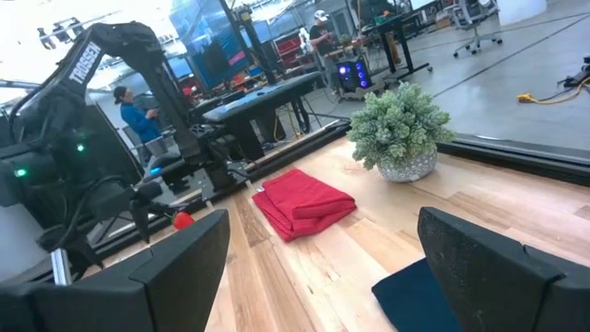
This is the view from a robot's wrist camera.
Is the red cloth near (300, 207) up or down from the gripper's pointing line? down
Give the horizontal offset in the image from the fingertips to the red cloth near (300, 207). left: 5 mm
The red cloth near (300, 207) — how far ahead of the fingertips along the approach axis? 317 mm
